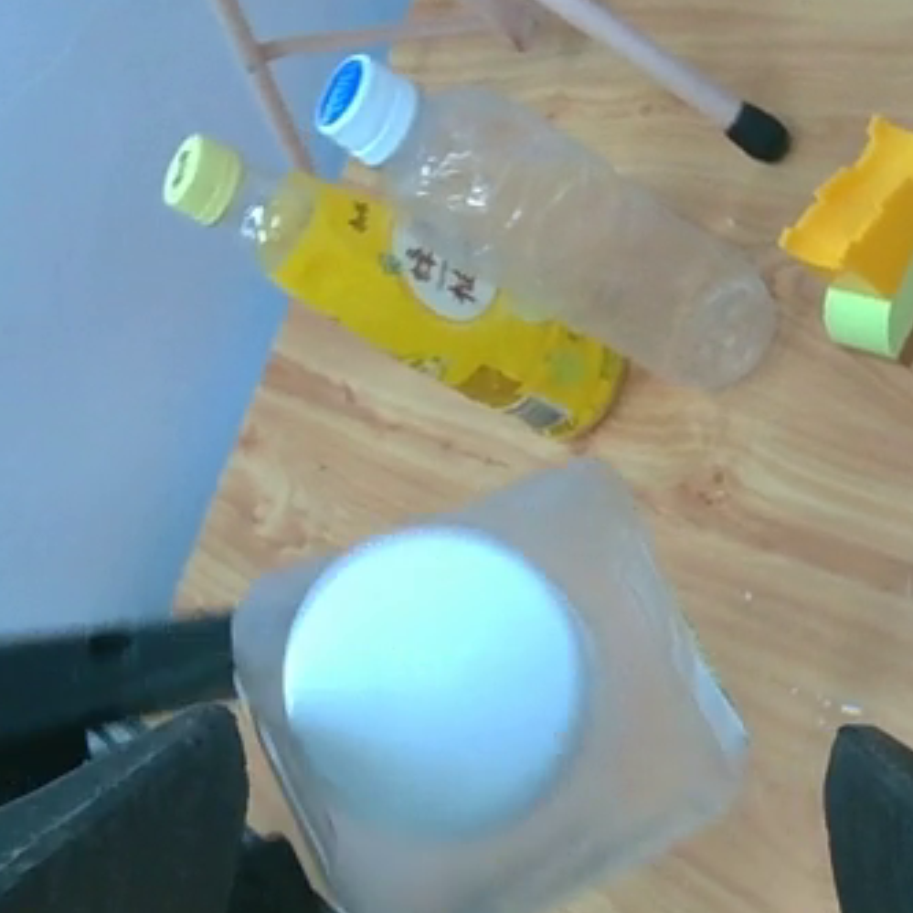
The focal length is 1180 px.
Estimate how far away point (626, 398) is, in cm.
56.8
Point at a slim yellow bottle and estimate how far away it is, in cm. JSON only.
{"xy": [352, 264], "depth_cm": 46.9}
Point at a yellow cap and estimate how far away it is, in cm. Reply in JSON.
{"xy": [207, 168], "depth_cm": 43.7}
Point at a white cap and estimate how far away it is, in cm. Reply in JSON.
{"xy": [368, 108], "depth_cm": 39.1}
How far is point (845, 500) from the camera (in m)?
0.473
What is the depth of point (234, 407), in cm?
83.0
